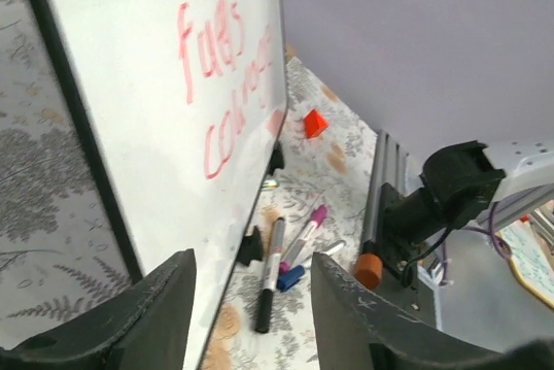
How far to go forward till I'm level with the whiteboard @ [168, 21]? 12.6 cm.
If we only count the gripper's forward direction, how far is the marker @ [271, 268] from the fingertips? 13.2 cm.
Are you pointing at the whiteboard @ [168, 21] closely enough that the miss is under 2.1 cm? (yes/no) No.
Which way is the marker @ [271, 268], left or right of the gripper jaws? Right.
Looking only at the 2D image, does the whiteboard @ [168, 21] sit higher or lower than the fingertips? Higher.
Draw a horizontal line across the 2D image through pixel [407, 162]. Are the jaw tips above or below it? Below.
